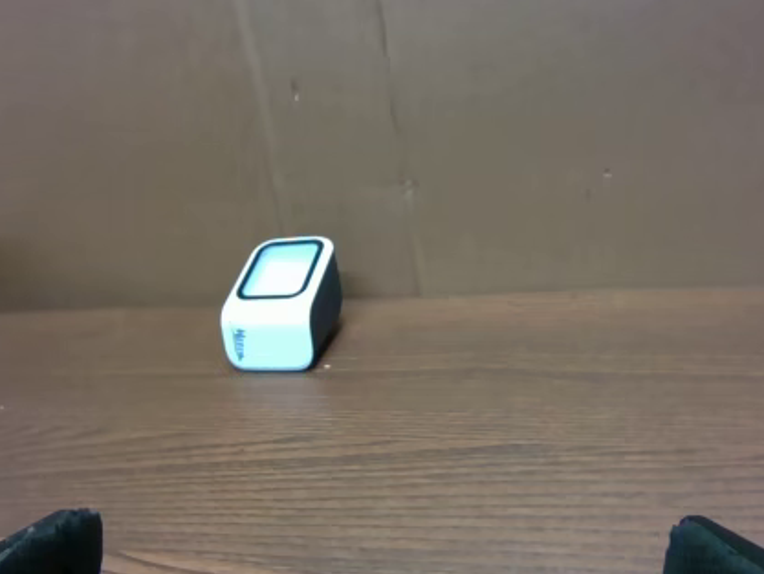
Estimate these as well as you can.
To line the gripper up with the scanner, it needs to move 10 centimetres left.
Counting only the direction the gripper points, the scanner is ahead of the jaw tips by 42 centimetres.
